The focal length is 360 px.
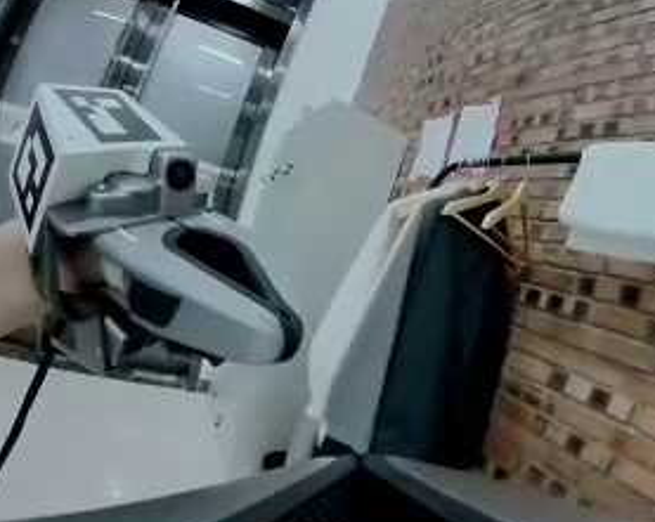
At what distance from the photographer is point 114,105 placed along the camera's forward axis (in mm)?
199

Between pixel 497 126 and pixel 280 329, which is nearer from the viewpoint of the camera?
pixel 280 329

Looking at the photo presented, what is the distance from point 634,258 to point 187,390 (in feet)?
8.60

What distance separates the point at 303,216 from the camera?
1549mm

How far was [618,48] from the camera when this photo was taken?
2.399ft

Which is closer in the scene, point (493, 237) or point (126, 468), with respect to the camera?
point (493, 237)

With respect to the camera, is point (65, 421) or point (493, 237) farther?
point (65, 421)

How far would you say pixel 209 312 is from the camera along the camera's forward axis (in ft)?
0.50

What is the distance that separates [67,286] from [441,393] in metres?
0.61

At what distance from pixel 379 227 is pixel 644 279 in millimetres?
603

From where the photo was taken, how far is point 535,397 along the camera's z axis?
2.504 ft

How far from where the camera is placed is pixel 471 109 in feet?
4.16

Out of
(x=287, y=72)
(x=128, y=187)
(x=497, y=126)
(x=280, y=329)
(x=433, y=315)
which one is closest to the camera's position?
(x=280, y=329)

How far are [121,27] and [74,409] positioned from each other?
242.1cm

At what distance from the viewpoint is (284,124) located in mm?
2363

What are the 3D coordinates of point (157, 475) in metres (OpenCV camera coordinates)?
(-0.870, 1.048, 1.530)

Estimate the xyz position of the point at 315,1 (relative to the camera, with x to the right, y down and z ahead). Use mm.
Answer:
(-120, -1881, 2302)

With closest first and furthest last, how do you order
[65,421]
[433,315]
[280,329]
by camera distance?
[280,329] < [433,315] < [65,421]

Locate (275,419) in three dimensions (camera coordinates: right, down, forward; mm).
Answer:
(-246, 714, 1528)

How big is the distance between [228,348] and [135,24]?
2790 millimetres

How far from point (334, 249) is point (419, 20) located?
4.968 feet

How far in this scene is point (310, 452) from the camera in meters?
0.73

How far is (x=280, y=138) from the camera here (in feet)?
7.51
